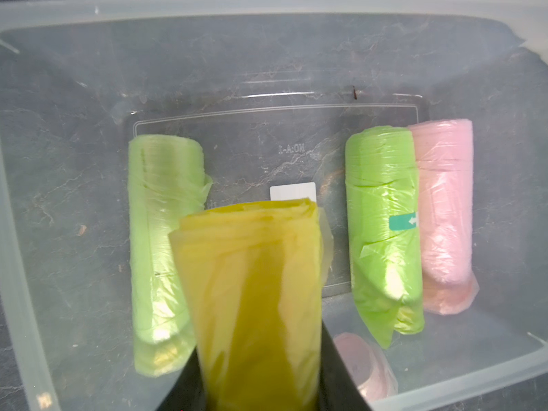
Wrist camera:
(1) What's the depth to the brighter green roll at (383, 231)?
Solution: The brighter green roll at (383, 231) sits about 17.0 cm away.
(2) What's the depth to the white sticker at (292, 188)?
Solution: The white sticker at (292, 188) sits about 19.9 cm away.
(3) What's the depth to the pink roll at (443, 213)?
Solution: The pink roll at (443, 213) sits about 18.3 cm away.
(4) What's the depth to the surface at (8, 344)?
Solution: The surface at (8, 344) sits about 17.2 cm away.
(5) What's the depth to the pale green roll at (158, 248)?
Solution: The pale green roll at (158, 248) sits about 13.6 cm away.
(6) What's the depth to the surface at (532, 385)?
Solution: The surface at (532, 385) sits about 29.4 cm away.
